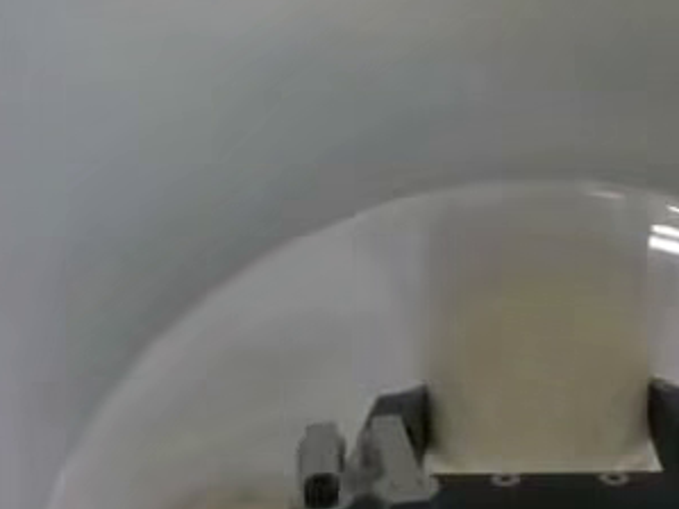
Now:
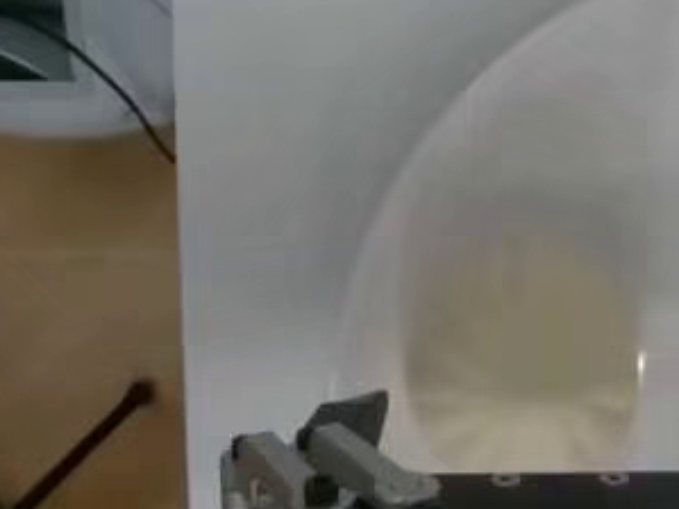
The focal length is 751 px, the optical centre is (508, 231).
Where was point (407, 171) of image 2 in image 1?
[92, 426]
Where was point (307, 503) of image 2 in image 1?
on the gripper
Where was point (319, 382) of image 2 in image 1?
out of view
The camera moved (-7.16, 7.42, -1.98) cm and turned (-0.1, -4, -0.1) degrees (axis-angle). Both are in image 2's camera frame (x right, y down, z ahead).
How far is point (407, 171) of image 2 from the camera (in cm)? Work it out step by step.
Match in image 1: (92, 426)
Lens distortion: small
Without the rotation = (92, 426) rotated by (0.1, 4, 0.1) degrees = (158, 417)
Shift in x = 158 - 407 = -249 px
Pixels from centre = 158 - 508 = -350 px
Depth = (focal length * move right - pixels from centre * move ahead) / shift = (751 * (-7.16) - (-350) * (-1.98)) / (-249) = (-5377.16 - 693) / (-249) = -6070.16 / (-249) = 24.4 cm
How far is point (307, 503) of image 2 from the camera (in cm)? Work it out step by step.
Match in image 1: it moves with the camera, so can't triangulate
Estimated depth ~ 14.8 cm
